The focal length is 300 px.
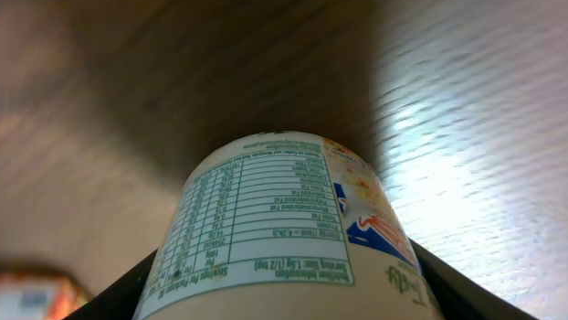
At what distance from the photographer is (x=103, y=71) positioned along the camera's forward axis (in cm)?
7.9

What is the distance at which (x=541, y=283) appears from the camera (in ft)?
0.442

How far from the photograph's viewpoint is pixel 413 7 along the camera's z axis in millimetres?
67

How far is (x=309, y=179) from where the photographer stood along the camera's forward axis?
7.1 centimetres

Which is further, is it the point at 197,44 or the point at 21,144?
the point at 21,144

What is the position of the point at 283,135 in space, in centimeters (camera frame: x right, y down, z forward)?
(0.0, -0.7, 8.5)

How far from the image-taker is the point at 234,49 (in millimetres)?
74

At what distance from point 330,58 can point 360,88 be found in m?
0.012

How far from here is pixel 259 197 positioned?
0.067 m

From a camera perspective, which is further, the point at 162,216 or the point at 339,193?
the point at 162,216

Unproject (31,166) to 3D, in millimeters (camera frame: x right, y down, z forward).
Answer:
(-89, 2, 102)

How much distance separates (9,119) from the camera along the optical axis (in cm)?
9.0

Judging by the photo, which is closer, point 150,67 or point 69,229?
point 150,67

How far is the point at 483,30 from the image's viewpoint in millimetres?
69

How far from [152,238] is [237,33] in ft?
0.315

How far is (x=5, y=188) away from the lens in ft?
0.360

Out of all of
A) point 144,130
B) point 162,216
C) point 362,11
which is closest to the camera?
point 362,11

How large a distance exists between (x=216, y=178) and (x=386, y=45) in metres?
0.054

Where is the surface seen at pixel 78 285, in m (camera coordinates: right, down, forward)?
(-0.110, 0.067, 0.155)

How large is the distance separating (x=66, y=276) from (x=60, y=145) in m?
0.093

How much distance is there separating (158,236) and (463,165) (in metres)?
0.119

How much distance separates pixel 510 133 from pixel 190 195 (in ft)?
0.305

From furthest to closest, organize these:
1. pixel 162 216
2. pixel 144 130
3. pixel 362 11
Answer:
1. pixel 162 216
2. pixel 144 130
3. pixel 362 11
